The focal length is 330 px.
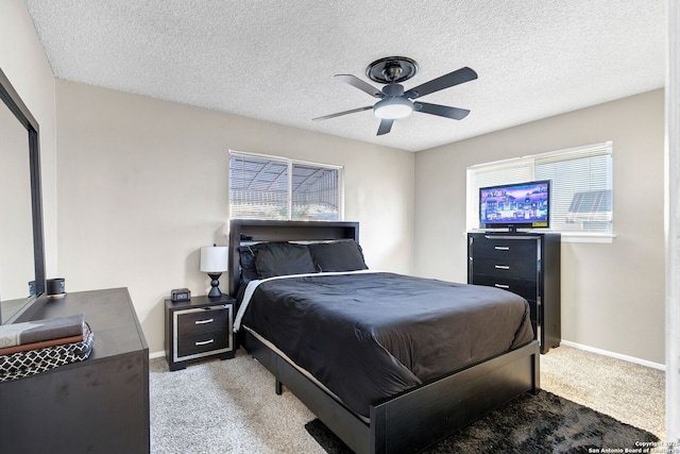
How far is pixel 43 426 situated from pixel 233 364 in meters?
2.18

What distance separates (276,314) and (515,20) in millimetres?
2557

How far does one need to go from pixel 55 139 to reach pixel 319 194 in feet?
8.92

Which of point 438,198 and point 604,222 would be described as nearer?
point 604,222

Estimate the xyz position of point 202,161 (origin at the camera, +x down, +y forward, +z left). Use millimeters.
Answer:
(-698, 3525, 1457)

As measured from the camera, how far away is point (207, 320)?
3.09 m

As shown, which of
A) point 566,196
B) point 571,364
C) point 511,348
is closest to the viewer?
point 511,348

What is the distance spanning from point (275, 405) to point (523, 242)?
293 centimetres

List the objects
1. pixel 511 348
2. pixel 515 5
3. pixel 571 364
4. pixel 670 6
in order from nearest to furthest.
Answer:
pixel 670 6 → pixel 515 5 → pixel 511 348 → pixel 571 364

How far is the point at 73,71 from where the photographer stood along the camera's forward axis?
273 centimetres

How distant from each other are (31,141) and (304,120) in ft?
8.28

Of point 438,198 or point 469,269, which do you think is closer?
point 469,269

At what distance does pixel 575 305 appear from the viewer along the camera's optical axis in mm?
3568

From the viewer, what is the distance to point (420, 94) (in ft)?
7.55

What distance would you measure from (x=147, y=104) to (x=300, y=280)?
226 centimetres

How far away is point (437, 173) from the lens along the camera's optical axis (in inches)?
201

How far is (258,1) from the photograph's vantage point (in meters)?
1.92

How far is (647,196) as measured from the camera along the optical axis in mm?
3094

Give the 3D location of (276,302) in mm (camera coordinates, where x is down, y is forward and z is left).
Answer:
(597, 2633, 500)

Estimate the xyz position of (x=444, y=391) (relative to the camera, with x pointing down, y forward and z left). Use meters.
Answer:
(0.93, 1.89, -0.59)

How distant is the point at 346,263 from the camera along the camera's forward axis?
3.98 meters

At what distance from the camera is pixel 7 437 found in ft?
3.14

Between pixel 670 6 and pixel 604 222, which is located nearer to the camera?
pixel 670 6
